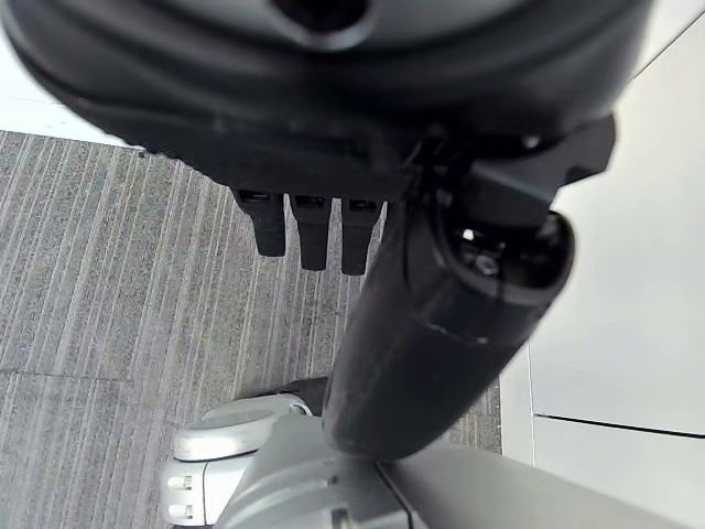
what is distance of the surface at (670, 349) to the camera 33.9 cm
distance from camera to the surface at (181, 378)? 56.1 cm
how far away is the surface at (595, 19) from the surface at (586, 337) 50.9 cm
